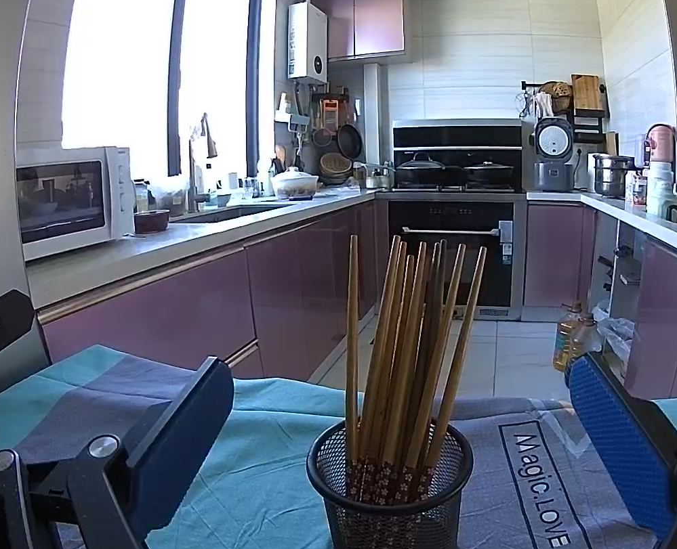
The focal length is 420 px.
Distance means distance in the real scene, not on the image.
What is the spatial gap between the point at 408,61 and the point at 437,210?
1175 millimetres

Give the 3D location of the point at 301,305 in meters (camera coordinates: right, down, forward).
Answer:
(-0.145, 0.121, 1.607)

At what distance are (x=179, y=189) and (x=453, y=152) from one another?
66.82 inches

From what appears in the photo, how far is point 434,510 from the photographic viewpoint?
0.170 meters

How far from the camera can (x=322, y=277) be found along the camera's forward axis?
1.805m

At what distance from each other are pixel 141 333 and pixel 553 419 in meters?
0.809

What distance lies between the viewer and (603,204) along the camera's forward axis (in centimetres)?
153.1

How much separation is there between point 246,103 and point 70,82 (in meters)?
1.297

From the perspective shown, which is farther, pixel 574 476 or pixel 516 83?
pixel 516 83

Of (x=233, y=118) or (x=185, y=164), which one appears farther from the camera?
(x=233, y=118)

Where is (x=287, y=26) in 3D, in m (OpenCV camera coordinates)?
(-0.371, -1.547, 2.275)

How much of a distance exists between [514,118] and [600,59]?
80.9 centimetres

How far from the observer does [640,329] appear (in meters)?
1.110

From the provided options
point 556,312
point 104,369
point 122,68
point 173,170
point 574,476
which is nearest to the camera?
point 574,476

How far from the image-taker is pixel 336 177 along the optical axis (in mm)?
2769

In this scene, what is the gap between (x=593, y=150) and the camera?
2.262 meters

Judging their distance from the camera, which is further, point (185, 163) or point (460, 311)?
point (460, 311)

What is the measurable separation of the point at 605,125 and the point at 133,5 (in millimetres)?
2823

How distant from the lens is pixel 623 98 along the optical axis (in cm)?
186.0

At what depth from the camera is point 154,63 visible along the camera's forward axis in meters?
1.540

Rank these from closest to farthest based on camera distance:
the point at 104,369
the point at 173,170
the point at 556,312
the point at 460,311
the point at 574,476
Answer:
the point at 574,476
the point at 104,369
the point at 173,170
the point at 556,312
the point at 460,311

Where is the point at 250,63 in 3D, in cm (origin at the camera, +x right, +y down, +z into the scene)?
(-57.0, -125.3, 224.3)

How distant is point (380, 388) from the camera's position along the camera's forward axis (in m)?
0.233
